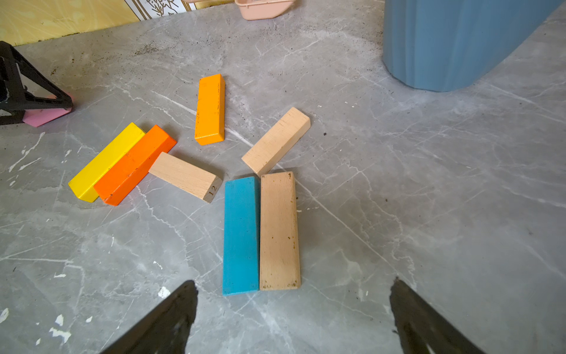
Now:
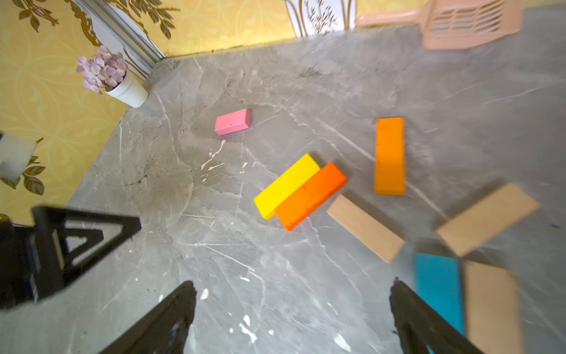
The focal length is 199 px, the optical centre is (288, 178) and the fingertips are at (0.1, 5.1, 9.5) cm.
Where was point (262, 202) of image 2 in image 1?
[78, 183]
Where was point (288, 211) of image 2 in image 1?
[108, 184]
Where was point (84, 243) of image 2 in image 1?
out of view
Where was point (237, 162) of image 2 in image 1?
[59, 152]
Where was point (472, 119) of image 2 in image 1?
[276, 69]
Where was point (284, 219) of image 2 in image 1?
[104, 193]
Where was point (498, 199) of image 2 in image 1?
[283, 121]
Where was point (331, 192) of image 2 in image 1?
[156, 153]
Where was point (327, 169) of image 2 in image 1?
[152, 132]
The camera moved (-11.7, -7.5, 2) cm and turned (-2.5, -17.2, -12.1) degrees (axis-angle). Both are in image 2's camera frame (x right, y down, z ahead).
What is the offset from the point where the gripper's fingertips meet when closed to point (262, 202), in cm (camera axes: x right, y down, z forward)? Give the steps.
Same point in image 1: (78, 183)
Lens distortion: small
Without the rotation = (78, 183) rotated by (2.5, 17.2, 12.1) degrees = (179, 145)
Disparity in x = 179 − 262 = -83 px
Pixels from centre = 179 − 288 = -109 px
Depth = (focal length × move right − pixels from centre × move ahead) ÷ disparity = (199 × (-11.7) − (-109) × 2) ÷ (-83) = (-2328.3 − (-218)) ÷ (-83) = -2110.3 ÷ (-83) = 25.4 cm
Right of the camera ≈ -3.3 cm
Down from the camera ≈ 2.9 cm
Offset = (right, down, depth) − fingertips = (-3.3, 2.9, 25.4) − (0.1, 5.1, 9.5) = (-3.4, -2.2, 15.9) cm
If I closed now, would that point be between the fingertips? no
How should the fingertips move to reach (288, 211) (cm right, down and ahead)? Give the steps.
Same point in image 1: (108, 184)
Lens distortion: small
Without the rotation = (108, 184) rotated by (2.5, 17.2, 12.1) degrees = (198, 150)
Disparity in x = 198 − 288 = -90 px
Pixels from centre = 198 − 288 = -90 px
Depth = (focal length × move right − pixels from centre × move ahead) ÷ disparity = (199 × (-11.7) − (-90) × 2) ÷ (-90) = (-2328.3 − (-180)) ÷ (-90) = -2148.3 ÷ (-90) = 23.9 cm
Right of the camera ≈ 0.0 cm
Down from the camera ≈ 3.7 cm
Offset = (right, down, depth) − fingertips = (0.0, 3.7, 23.9) − (0.1, 5.1, 9.5) = (-0.1, -1.4, 14.4) cm
If I closed now, would that point be between the fingertips? no
